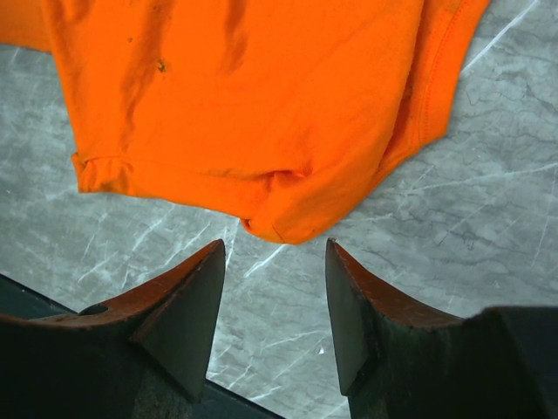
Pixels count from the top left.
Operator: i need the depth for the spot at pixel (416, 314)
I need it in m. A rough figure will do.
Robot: Around 0.07 m.
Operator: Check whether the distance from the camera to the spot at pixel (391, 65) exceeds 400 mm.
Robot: nope
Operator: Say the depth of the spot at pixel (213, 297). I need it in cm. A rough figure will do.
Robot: Maybe 13 cm.
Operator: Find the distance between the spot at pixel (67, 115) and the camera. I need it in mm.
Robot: 271 mm from the camera.
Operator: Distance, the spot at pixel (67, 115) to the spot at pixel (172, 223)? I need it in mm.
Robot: About 120 mm, straight-line.
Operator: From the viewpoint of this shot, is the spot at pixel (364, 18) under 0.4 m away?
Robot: yep
